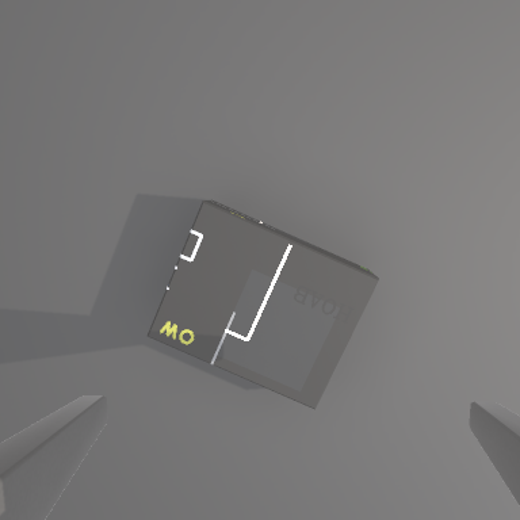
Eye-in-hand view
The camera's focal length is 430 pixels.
Query: Along the tool's up/down axis, how far is the point at (470, 41) from the gripper's pointing line? [centimetres] Roughly is fine.
Result: up: 13 centimeters
Query: Where's the box at (262, 304) relative to you, gripper frame, all three ways? [centimetres] Roughly is fine.
Result: left: 1 centimeter, then up: 2 centimeters, then forward: 6 centimeters
Query: The point at (234, 96) sideways from the fingers: how far? [centimetres] Roughly is fine.
Result: left: 2 centimeters
Query: what's the side-to-side gap from the fingers to the point at (470, 41)
[centimetres] Roughly is fine.
Result: right: 8 centimeters
Query: Can you tell how far the point at (234, 96) is from the camera? [centimetres] Roughly is fine.
Result: about 19 centimeters
Query: depth of the point at (470, 41)
[centimetres] Roughly is fine.
Result: about 18 centimeters
